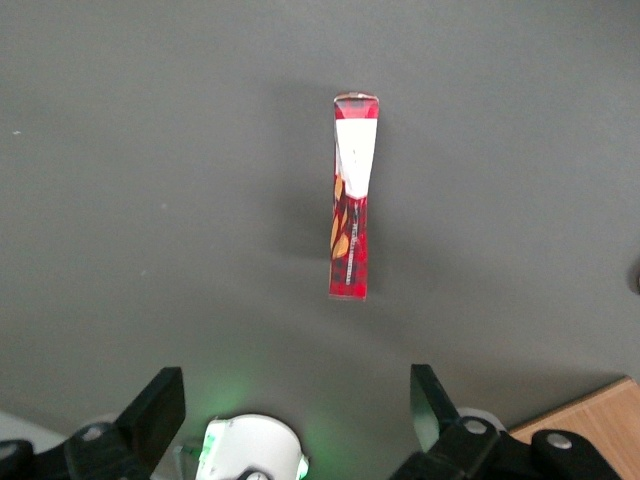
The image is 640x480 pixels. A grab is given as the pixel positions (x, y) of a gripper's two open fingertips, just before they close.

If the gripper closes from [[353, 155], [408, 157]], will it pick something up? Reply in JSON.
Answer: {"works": false, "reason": "finger_hits_object"}

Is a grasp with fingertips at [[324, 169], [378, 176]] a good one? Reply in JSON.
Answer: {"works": true}

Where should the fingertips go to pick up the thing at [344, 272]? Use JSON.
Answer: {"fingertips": [[324, 201], [376, 203]]}

